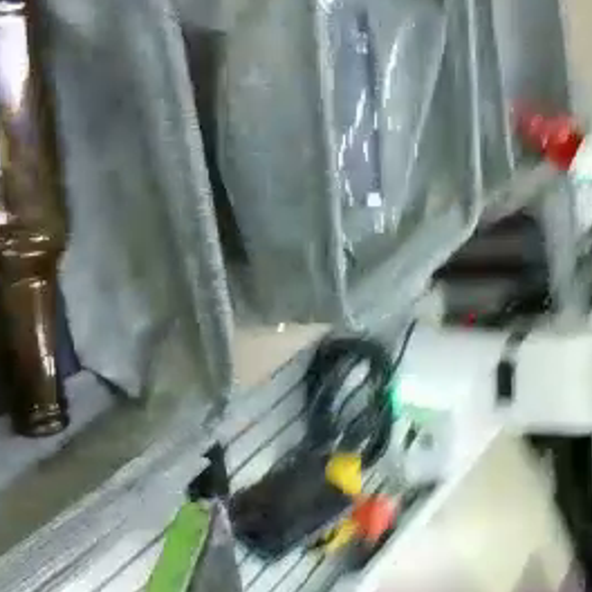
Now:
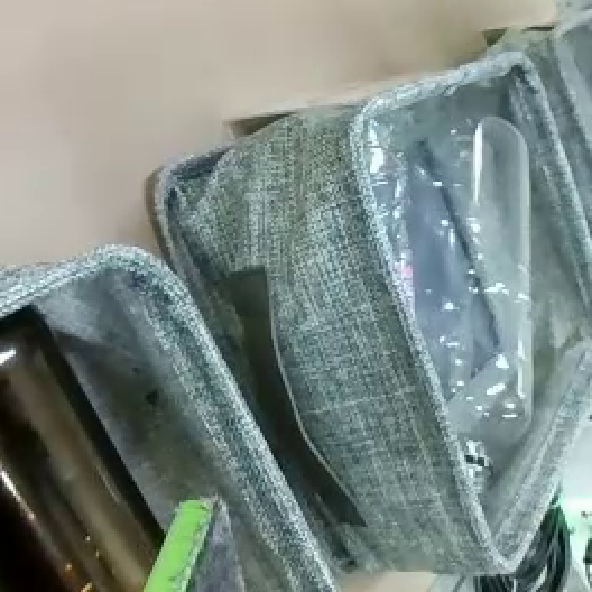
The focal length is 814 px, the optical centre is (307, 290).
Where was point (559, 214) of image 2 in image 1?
[458, 101]
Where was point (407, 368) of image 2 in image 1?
[314, 133]
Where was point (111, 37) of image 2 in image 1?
out of view
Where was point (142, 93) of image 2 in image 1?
out of view
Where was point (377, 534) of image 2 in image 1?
[254, 273]
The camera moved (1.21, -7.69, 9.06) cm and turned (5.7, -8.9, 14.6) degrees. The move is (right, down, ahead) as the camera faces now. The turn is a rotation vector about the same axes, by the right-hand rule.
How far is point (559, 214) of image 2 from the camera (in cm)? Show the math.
In image 1: (458, 101)
Lens distortion: too large to triangulate
Depth by eye ~ 54.7 cm
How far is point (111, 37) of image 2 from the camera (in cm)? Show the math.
In image 1: out of view, so can't triangulate
Depth by eye ~ 37.4 cm
